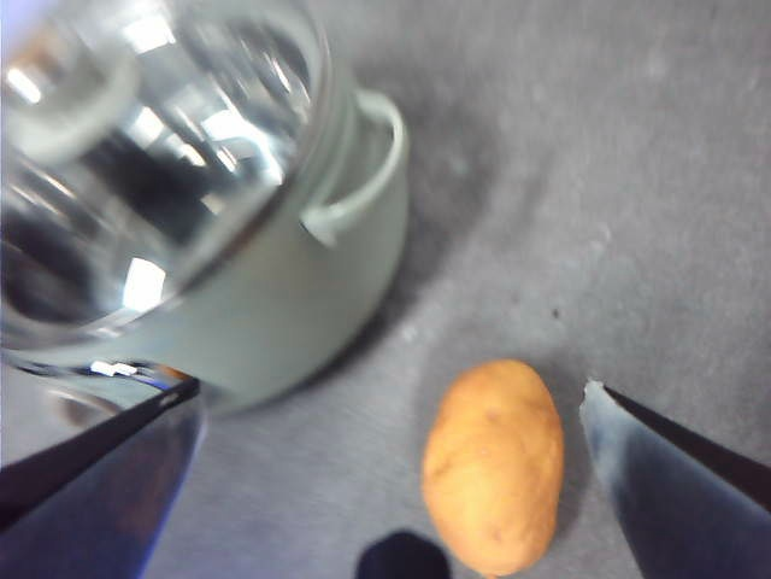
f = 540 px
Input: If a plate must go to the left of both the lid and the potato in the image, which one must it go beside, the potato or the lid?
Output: the lid
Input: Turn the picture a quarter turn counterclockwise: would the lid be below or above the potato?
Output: below
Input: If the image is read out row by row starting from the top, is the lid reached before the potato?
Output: yes
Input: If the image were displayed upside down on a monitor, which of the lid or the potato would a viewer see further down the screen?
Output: the lid
